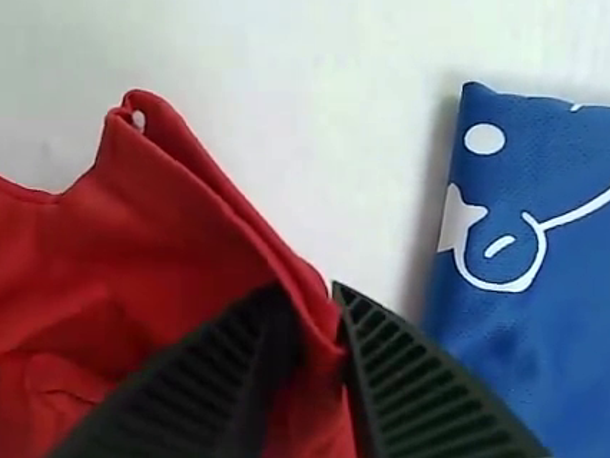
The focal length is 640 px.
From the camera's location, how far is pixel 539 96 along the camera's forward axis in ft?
0.673

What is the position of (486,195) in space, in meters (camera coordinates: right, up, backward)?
(0.054, 0.010, -0.190)

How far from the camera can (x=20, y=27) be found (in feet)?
0.696

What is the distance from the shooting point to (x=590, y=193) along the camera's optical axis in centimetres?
18.7

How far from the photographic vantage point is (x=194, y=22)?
0.209 metres

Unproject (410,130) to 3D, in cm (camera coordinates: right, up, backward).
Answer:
(3.4, 3.2, -20.9)

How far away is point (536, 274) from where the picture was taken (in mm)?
191

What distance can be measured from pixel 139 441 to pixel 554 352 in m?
0.141

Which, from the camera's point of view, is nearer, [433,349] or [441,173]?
[433,349]

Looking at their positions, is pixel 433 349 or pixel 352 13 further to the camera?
pixel 352 13

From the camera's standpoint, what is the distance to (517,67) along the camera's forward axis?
0.205 metres

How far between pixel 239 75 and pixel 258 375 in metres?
0.126

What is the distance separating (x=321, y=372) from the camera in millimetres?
128

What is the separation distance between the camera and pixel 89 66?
21.2 cm

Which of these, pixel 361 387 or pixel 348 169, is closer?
pixel 361 387

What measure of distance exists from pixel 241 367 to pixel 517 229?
11.2 centimetres

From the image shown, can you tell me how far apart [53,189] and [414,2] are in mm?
132

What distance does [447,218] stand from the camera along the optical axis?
199 millimetres

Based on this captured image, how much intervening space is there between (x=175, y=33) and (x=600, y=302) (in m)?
0.158

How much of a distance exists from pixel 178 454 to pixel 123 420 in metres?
0.011

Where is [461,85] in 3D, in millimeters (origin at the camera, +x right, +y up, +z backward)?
(51, 47, -206)
